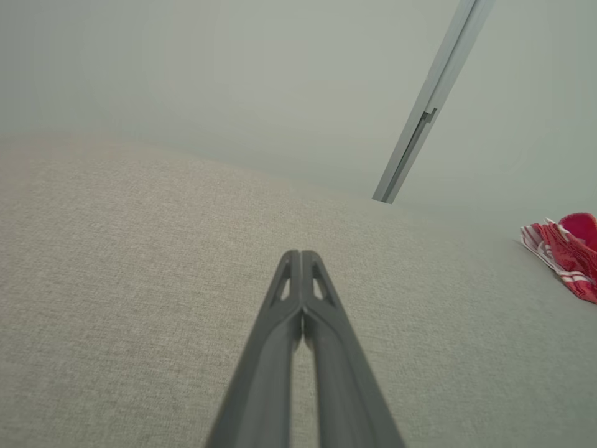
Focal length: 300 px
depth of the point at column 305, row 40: 61.0 cm
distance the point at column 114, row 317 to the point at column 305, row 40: 61.1 cm
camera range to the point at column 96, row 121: 67.6 cm
